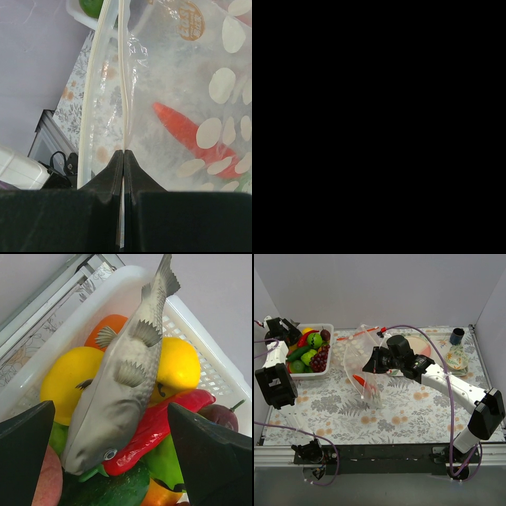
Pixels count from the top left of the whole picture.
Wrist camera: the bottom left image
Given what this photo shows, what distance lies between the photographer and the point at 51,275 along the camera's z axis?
0.928 feet

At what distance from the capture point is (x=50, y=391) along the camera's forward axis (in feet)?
0.545

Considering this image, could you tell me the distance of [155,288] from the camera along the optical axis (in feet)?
0.615

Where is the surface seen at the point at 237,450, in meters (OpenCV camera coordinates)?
(0.037, 0.023, 0.070)

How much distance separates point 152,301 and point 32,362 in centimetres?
11.1

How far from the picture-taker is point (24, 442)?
0.320ft

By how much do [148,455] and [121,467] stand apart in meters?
0.045

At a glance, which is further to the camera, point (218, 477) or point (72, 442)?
point (72, 442)

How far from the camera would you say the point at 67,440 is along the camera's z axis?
12.9 cm

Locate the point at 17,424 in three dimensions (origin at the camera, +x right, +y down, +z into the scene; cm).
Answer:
(-5.2, 2.1, 9.4)

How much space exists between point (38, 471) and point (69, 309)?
8.77 inches

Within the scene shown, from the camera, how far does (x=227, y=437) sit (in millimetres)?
86

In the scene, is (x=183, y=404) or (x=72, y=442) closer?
(x=72, y=442)

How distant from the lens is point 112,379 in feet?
0.441

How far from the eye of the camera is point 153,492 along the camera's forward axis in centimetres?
23.8

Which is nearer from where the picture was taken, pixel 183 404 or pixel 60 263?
pixel 183 404
